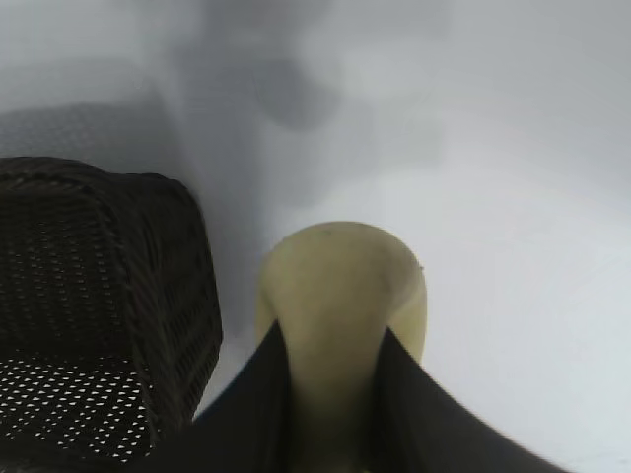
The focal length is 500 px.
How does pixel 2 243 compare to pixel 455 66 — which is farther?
pixel 2 243

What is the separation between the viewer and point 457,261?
0.276 metres

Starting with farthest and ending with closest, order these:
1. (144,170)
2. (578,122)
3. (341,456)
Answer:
(144,170), (578,122), (341,456)

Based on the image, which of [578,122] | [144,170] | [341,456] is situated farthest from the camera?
[144,170]

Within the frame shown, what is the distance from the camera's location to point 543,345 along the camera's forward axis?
27.4 centimetres

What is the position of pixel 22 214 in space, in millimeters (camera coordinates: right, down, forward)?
(-208, -8, 358)

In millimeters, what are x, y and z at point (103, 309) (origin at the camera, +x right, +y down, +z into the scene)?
(-151, 59, 357)

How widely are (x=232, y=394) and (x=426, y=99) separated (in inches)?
8.47

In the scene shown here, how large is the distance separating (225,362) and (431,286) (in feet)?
0.481

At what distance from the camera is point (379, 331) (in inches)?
4.21

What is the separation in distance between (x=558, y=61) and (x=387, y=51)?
0.082m

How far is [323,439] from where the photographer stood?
0.090 metres

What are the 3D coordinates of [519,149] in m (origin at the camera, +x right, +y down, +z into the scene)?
(0.101, -0.039, 0.256)

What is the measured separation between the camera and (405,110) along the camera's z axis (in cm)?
26.9

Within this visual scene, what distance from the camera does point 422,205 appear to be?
27.6 cm

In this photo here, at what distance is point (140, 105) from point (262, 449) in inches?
11.28

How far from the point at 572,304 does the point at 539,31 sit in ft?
0.453

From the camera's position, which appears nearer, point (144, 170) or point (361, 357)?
point (361, 357)

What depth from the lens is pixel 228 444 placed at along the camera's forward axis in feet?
0.228

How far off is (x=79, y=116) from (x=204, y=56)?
0.098 metres

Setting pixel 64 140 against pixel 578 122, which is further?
pixel 64 140

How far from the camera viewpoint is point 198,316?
0.942 ft

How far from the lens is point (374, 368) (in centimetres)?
9.4
